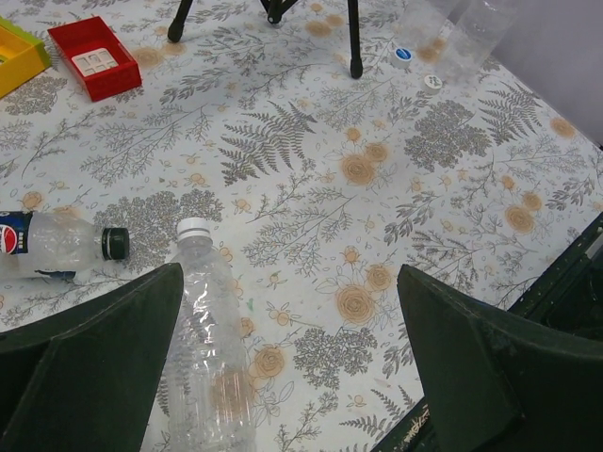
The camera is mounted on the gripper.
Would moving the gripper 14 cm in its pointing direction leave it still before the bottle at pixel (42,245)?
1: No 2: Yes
1
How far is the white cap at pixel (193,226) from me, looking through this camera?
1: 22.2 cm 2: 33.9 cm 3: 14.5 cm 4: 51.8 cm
2
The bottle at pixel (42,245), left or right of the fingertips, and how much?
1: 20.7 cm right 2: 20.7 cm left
2
